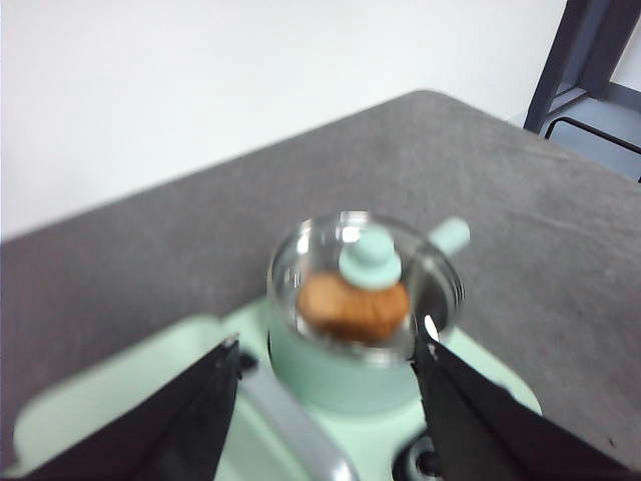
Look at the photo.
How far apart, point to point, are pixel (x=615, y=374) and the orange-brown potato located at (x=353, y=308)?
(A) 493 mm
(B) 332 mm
(B) 332 mm
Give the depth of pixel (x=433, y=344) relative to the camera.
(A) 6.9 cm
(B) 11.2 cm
(B) 11.2 cm
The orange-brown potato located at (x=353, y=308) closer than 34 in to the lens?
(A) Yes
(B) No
(A) Yes
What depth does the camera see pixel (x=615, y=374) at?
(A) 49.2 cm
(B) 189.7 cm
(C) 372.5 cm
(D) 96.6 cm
(A) 49.2 cm
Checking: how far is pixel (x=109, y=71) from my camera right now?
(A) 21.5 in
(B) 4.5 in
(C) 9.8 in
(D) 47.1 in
(A) 21.5 in
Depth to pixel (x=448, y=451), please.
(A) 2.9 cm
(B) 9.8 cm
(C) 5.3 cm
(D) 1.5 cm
(B) 9.8 cm
